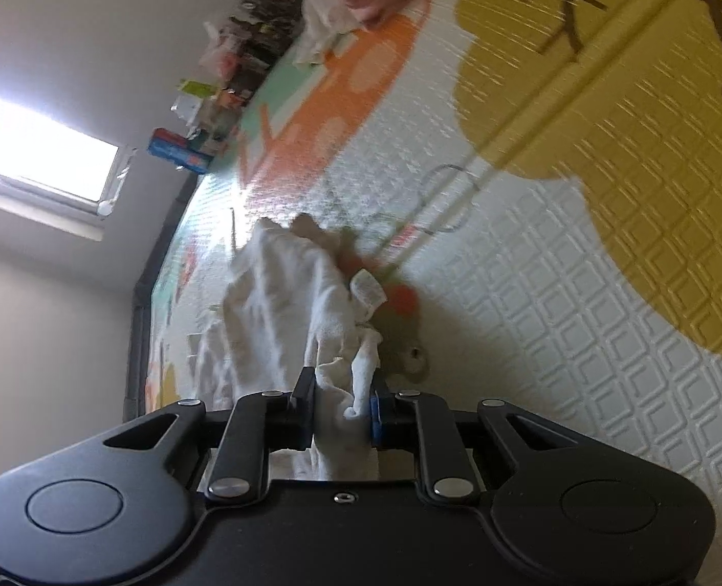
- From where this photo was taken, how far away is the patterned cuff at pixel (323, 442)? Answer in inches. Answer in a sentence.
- I'd need a view that shows the patterned cuff, and this one doesn't.
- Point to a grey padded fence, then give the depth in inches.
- I can't spot any grey padded fence.
- Where in the image do you see a white garment, and how far from the camera (in inches)?
- (285, 311), 8.4 inches
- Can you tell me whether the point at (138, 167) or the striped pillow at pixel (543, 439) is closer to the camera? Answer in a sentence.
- I'd need a view that shows the striped pillow, and this one doesn't.
- Depth estimate for the mat at pixel (576, 295), please. Answer in inches. Tell me briefly.
- I'd say 5.6 inches.
